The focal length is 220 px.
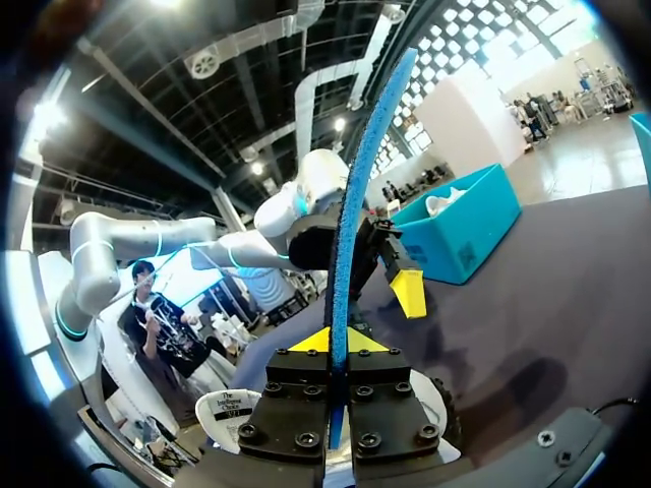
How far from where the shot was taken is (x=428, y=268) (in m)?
0.440

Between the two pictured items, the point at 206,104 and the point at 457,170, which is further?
the point at 457,170

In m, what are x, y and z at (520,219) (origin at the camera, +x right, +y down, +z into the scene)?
(0.434, -0.075, 0.376)

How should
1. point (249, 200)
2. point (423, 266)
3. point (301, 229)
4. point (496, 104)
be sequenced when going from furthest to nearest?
point (249, 200) → point (496, 104) → point (423, 266) → point (301, 229)

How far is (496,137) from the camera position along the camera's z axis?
11.573 ft

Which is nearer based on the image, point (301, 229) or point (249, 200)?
point (301, 229)

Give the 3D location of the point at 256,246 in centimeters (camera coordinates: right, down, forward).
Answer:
(-19.5, -0.8, 47.6)

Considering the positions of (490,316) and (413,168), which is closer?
(490,316)

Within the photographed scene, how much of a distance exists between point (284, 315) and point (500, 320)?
135.39 inches

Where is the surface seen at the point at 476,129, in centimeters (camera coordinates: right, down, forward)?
(331.7, -292.7, 380.8)

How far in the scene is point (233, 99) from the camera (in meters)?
3.469

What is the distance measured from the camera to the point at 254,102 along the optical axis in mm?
3802

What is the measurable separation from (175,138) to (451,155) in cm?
700.2

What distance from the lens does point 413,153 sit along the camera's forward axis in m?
6.577

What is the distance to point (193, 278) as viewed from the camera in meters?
1.748

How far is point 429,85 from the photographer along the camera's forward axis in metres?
4.322

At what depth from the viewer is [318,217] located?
236mm

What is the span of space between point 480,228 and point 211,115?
5372 millimetres

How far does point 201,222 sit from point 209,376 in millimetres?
1261

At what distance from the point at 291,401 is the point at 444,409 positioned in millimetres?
131

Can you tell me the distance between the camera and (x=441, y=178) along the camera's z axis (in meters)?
6.168

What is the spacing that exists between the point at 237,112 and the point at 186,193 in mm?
2992

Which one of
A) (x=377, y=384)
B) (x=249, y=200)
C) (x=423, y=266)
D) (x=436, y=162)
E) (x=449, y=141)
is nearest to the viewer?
(x=377, y=384)
